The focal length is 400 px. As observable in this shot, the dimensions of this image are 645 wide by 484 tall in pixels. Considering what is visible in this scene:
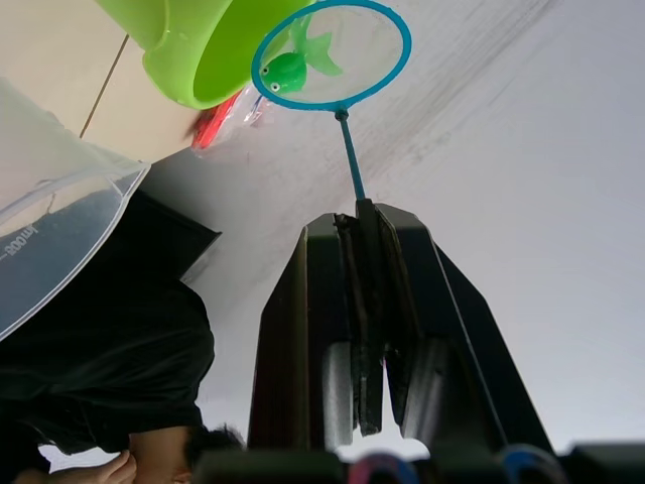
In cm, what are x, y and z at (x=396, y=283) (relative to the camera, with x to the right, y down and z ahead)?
(1.2, 0.8, 6.7)

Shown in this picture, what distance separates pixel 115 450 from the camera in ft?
2.709

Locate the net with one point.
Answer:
(332, 54)

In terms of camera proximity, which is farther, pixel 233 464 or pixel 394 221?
pixel 394 221

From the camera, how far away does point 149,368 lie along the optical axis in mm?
817

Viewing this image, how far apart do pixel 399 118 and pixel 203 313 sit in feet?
1.996

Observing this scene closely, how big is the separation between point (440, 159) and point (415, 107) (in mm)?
114

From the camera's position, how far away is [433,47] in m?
0.720

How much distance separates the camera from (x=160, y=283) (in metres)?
0.908

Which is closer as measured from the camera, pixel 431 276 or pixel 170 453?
pixel 431 276

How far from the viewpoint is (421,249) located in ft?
0.230

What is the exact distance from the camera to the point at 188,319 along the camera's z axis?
34.48 inches

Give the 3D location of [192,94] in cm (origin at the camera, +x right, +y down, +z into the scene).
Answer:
(-6.2, -6.9, 18.7)

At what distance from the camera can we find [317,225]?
8.1cm

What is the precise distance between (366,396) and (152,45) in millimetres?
163

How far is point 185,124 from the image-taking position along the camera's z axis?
1.820ft

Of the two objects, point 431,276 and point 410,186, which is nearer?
point 431,276

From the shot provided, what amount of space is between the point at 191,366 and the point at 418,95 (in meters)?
0.737
